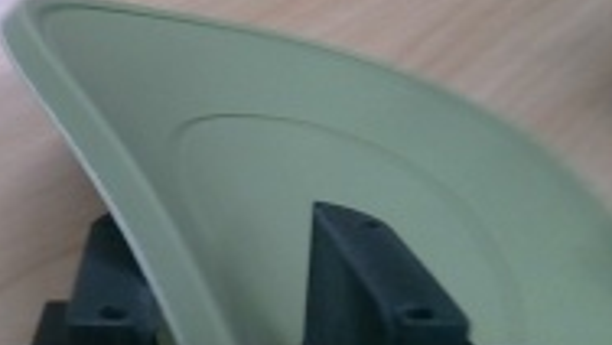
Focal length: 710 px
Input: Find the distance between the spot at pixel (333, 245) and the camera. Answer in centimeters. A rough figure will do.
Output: 9 centimeters
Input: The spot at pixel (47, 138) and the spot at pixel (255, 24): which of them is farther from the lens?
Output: the spot at pixel (255, 24)
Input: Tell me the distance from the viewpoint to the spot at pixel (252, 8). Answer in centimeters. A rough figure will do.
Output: 23 centimeters
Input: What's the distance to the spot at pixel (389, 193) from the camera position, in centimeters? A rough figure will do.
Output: 17 centimeters
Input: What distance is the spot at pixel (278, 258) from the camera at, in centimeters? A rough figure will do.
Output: 14 centimeters
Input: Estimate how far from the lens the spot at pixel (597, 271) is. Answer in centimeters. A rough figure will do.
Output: 18 centimeters
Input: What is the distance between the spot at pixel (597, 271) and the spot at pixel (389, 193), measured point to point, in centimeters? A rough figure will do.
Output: 5 centimeters
